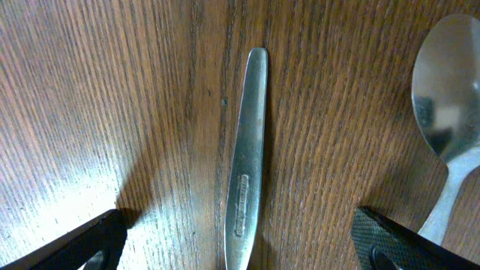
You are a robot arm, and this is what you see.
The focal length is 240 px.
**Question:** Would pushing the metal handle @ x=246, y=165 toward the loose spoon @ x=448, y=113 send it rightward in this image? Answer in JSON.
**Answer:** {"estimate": "yes"}

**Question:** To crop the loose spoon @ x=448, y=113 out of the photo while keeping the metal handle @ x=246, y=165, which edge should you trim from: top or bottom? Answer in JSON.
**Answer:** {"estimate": "top"}

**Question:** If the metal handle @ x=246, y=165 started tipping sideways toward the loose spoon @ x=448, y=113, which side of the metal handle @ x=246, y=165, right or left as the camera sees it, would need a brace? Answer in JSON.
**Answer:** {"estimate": "right"}

